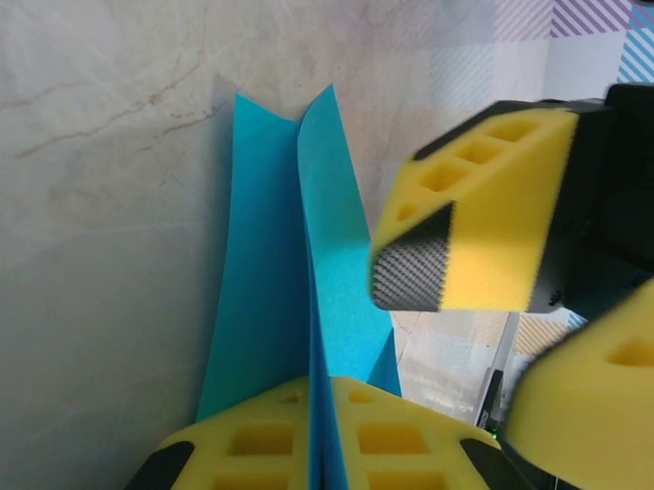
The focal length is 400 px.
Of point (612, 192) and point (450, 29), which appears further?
point (450, 29)

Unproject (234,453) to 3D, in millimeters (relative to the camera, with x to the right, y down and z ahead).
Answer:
(-14, 34, 65)

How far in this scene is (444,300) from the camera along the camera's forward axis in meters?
0.097

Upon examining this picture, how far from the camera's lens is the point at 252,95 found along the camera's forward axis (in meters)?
0.072

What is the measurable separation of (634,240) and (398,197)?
71 mm

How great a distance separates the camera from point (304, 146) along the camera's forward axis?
84mm

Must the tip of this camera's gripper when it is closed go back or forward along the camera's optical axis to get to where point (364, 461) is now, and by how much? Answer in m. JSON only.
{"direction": "back", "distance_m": 0.036}

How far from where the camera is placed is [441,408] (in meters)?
0.260

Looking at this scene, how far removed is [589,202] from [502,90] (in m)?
0.189

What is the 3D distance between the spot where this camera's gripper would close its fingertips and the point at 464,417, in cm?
30.8

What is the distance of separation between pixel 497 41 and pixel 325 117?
0.646ft

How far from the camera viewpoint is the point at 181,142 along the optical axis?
0.061m

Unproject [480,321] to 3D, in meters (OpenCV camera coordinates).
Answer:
(0.135, 0.063, 0.339)

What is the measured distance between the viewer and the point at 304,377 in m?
0.090

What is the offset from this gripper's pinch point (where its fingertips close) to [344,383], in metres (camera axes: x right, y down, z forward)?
(0.004, -0.007, -0.010)

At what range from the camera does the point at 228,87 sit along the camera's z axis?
0.219 ft

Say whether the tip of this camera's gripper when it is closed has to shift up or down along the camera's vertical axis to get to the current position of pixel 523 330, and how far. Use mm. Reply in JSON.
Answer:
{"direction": "down", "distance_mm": 114}

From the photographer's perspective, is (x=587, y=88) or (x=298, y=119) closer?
(x=298, y=119)

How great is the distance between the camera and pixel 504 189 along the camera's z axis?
0.298 ft

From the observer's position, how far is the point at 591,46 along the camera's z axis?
49.1 cm

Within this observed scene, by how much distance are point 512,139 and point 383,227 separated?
0.045m

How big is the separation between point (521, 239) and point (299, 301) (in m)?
0.059

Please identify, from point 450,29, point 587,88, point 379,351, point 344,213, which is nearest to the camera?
point 344,213

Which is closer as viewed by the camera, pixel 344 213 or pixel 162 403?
pixel 162 403

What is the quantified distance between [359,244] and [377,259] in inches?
1.24

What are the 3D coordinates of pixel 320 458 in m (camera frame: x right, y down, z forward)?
(0.000, 0.032, 0.059)

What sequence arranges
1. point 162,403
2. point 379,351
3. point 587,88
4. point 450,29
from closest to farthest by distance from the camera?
point 162,403
point 379,351
point 450,29
point 587,88
